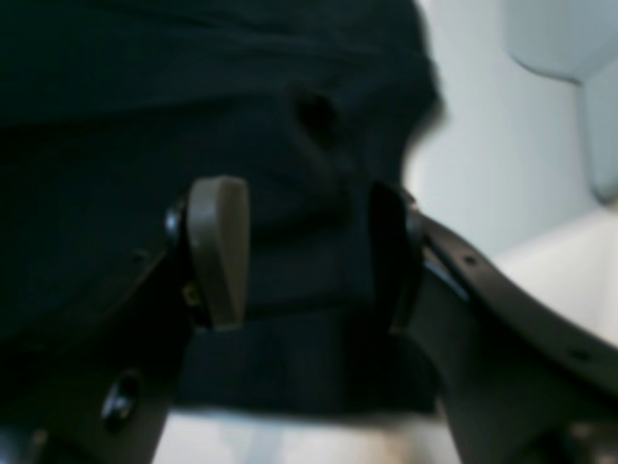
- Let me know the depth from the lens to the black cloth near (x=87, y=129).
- The depth of the black cloth near (x=87, y=129) is 18.8 centimeters.
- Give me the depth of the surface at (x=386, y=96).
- From the lens, the surface at (x=386, y=96) is about 23.3 centimeters away.
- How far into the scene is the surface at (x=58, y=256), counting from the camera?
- The camera is separated from the surface at (x=58, y=256) by 16.7 centimeters.
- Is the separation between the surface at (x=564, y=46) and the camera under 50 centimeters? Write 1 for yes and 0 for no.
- 1
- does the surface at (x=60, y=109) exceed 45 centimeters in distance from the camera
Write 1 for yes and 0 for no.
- 0
